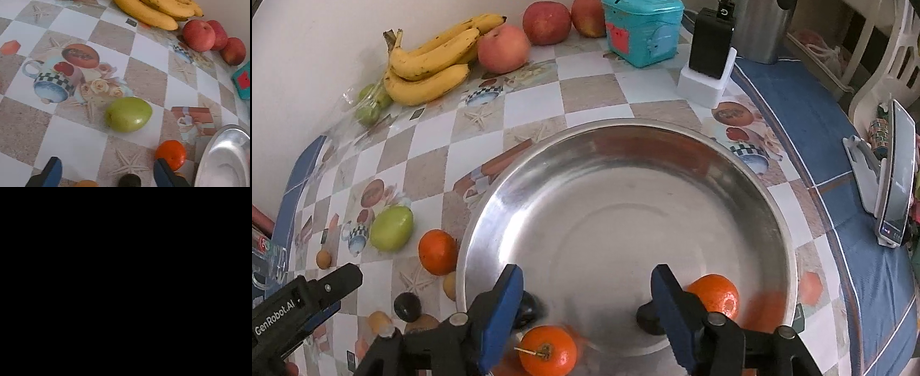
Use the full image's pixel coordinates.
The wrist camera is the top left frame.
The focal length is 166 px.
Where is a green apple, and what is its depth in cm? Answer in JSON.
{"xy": [128, 114], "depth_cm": 16.7}
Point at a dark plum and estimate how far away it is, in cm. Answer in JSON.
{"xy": [129, 185], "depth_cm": 15.5}
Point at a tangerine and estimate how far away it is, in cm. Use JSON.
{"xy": [171, 154], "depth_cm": 17.1}
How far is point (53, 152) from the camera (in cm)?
16.6
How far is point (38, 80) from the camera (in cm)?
18.9
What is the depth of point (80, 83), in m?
0.20
